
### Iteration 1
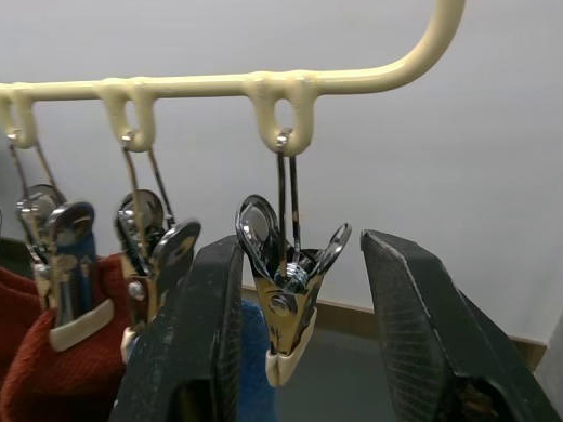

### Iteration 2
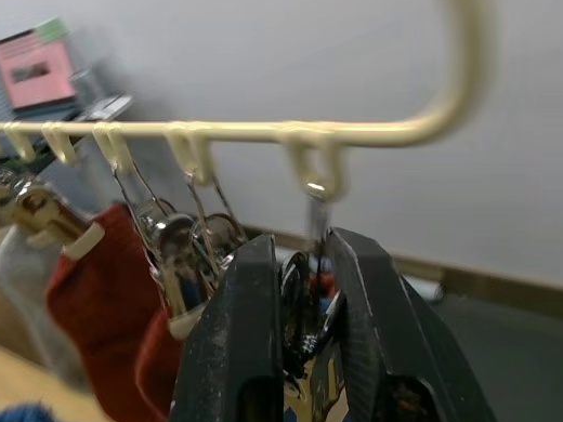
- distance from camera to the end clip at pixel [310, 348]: 9 cm
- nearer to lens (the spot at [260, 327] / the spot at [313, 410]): the spot at [260, 327]
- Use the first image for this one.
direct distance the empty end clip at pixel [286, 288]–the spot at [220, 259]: 4 cm
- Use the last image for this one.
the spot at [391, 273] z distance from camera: 8 cm
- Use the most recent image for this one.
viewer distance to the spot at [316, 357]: 9 cm
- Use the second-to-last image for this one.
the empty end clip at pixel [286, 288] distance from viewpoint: 12 cm
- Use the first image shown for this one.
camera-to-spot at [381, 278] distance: 9 cm
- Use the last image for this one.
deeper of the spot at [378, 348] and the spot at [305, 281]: the spot at [305, 281]
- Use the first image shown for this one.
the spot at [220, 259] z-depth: 8 cm
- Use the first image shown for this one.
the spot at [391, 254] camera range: 9 cm
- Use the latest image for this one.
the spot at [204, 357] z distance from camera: 6 cm
